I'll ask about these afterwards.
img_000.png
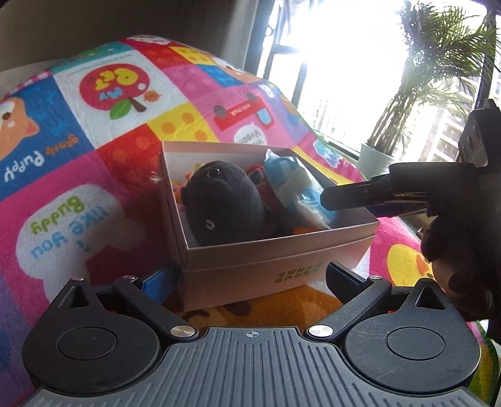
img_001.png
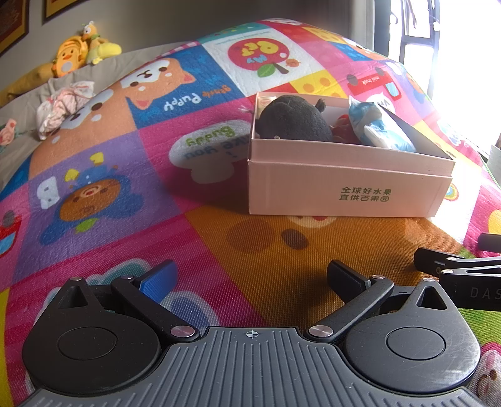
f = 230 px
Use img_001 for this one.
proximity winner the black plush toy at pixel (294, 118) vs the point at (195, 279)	the point at (195, 279)
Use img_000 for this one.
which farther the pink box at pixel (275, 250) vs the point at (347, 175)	the point at (347, 175)
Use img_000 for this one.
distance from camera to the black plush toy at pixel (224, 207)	7 inches
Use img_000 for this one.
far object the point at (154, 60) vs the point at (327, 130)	the point at (327, 130)
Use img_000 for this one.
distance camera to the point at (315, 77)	97 inches
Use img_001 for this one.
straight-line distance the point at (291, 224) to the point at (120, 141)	11 inches
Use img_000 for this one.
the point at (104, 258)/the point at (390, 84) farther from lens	the point at (390, 84)
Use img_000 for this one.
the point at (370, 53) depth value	74 inches
